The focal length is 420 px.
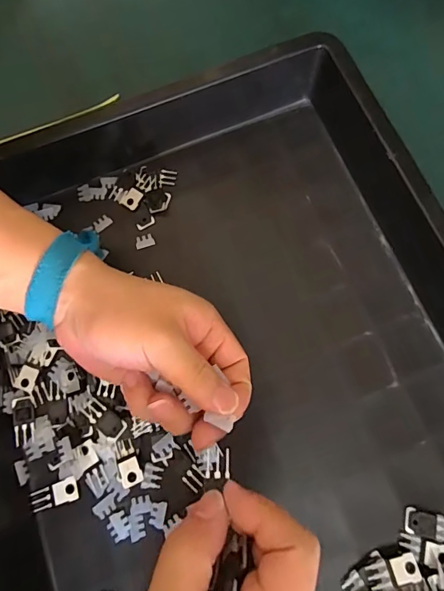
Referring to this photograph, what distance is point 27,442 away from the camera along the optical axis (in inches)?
13.38

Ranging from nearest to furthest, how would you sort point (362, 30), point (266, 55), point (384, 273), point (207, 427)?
point (207, 427), point (266, 55), point (384, 273), point (362, 30)

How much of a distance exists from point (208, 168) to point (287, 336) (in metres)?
0.16

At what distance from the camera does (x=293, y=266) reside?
0.36 m

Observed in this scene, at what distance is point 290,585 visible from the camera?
20.2 cm

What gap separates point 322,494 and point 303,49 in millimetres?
339

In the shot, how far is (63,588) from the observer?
32.8 centimetres

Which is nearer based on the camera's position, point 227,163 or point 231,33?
point 227,163

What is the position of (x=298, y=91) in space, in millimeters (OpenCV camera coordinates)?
(70, -188, 359)

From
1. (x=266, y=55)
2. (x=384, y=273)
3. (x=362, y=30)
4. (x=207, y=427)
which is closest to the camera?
(x=207, y=427)

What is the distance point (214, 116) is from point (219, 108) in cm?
1.0

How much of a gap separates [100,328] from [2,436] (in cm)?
16.3

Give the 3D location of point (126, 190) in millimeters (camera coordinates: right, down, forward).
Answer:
(-86, -97, 366)

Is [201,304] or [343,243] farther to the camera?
[343,243]

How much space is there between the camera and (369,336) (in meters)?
0.35

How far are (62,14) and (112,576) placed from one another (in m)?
0.53

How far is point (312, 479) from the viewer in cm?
33.5

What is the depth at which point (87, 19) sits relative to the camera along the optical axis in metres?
0.43

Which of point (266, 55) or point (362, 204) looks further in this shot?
point (362, 204)

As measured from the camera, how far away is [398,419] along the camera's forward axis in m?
0.34

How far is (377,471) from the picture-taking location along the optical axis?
331 millimetres

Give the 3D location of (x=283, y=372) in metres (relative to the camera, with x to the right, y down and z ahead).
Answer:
(0.050, 0.059, 0.358)

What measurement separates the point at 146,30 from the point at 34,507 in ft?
1.52
